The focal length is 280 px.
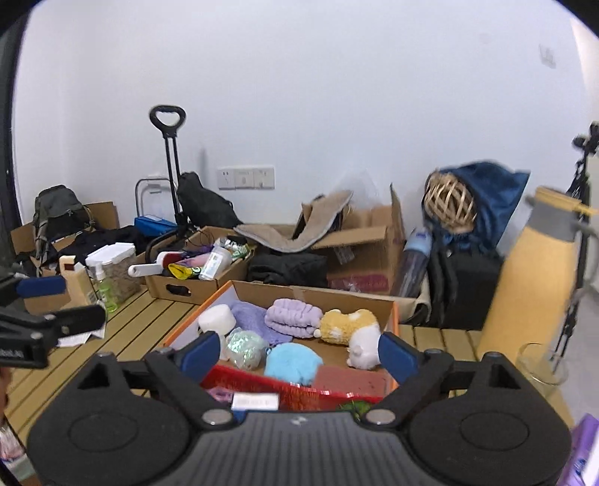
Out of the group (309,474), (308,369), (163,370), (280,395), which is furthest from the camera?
(308,369)

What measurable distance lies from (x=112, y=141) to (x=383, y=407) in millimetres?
1622

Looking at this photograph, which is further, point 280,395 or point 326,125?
point 326,125

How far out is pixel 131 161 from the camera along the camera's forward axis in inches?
44.65

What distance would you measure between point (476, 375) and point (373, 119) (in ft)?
3.21

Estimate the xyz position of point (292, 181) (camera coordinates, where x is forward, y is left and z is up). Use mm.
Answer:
(1016, 28, 336)

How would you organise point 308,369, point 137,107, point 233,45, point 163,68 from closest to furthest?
point 308,369, point 233,45, point 163,68, point 137,107

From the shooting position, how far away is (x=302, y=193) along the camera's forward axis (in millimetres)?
1027

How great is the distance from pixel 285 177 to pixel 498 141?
83.1 centimetres

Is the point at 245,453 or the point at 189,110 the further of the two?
the point at 189,110

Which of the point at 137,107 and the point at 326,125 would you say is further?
the point at 137,107

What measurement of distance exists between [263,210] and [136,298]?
24.91 inches

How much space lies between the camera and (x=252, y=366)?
15.37 inches

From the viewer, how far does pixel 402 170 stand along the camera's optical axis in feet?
2.93

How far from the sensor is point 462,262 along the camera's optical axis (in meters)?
0.66

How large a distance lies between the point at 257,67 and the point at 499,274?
107.5cm

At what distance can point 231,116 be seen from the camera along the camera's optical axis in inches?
37.64

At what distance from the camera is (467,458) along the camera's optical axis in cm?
3.7

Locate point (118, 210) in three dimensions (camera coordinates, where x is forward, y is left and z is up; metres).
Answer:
(1.272, 1.003, 0.332)

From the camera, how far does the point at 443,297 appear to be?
488 millimetres

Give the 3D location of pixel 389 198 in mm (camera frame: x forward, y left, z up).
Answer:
(942, -318, 259)

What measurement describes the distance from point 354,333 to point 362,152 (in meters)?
0.72

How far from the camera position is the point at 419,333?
482 millimetres
